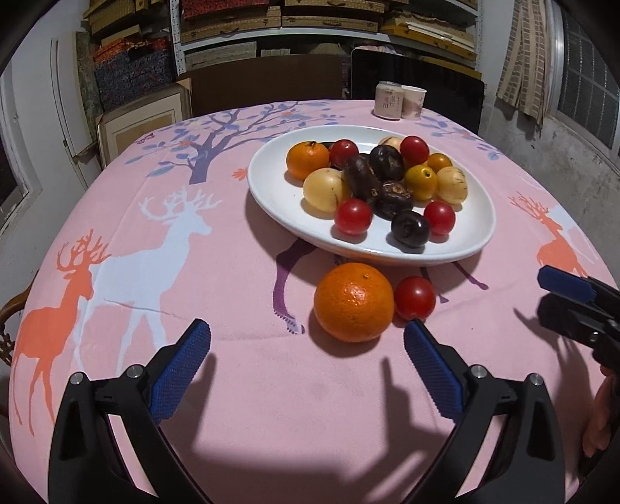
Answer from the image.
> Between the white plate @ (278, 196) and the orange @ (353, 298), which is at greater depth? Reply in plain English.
The white plate is further.
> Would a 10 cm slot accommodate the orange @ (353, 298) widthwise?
Yep.
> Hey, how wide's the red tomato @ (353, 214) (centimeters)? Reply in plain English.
I'd put it at 2.8 cm.
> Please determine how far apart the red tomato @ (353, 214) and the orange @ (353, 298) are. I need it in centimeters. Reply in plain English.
Around 7.4 cm.
